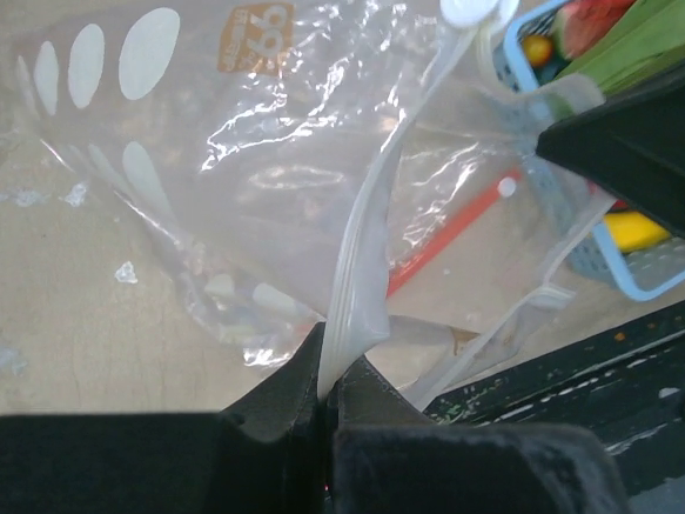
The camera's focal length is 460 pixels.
I need the actual distance from the bag at (272, 144) to the spot at pixel (444, 408), not the on-screen one. (Unit: inches)
10.2 in
In this picture, how far from the camera is the bag at (272, 144)? (Unit: inches)
13.7 in
Tell me how much more distant the spot at pixel (235, 178) is than the spot at pixel (638, 135). (Unit: inches)
6.8 in
Let me check the distance from the spot at pixel (235, 178) to the spot at pixel (639, 4). (Unit: inches)
12.5 in
Could you work out the distance between the spot at pixel (284, 281) and the spot at pixel (459, 319)? (Unit: inches)
5.9 in
What's the distance from my viewpoint to the spot at pixel (459, 319)? (Unit: inches)
15.0 in
